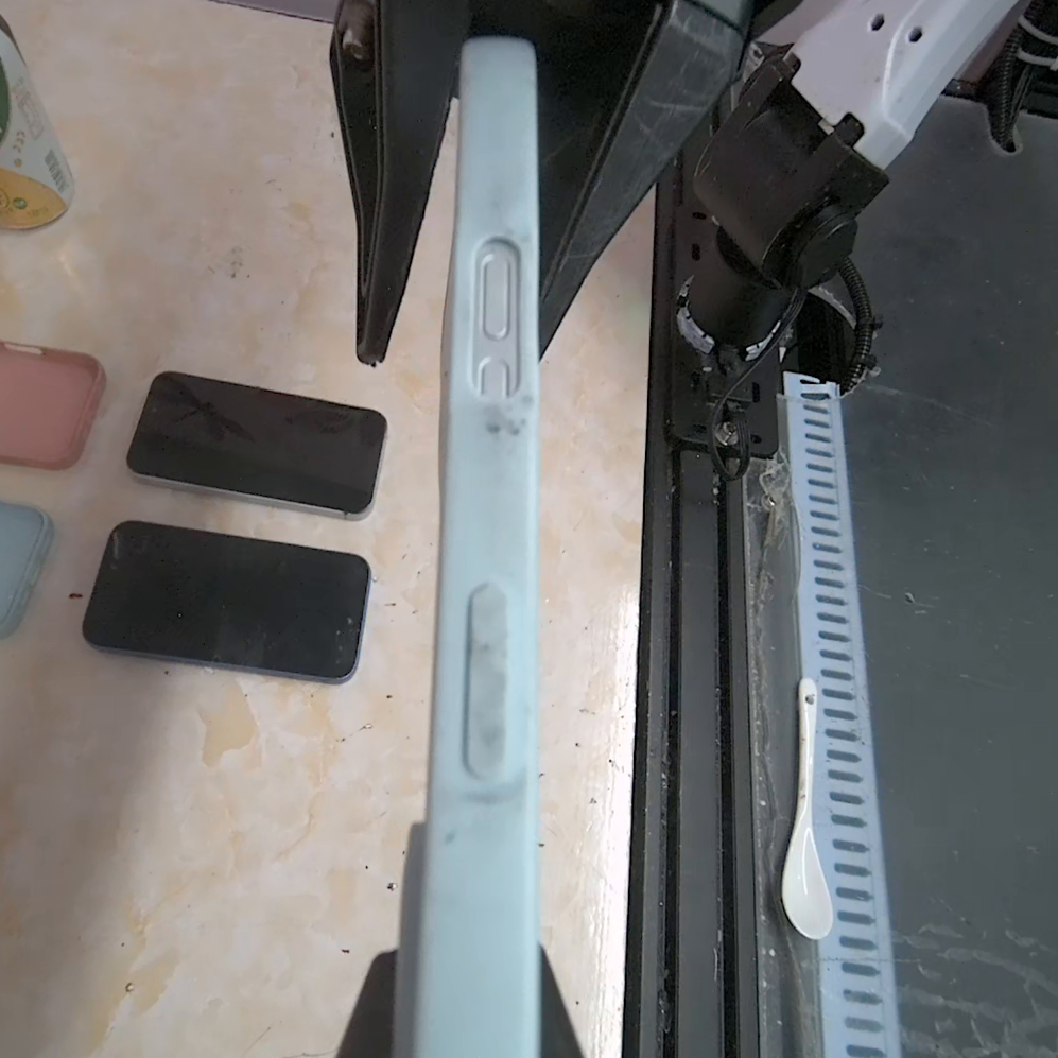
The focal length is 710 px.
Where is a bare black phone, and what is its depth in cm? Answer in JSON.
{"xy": [193, 595], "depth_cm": 39.0}
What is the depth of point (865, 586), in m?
0.434
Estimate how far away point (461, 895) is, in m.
0.063
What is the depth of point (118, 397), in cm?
44.5
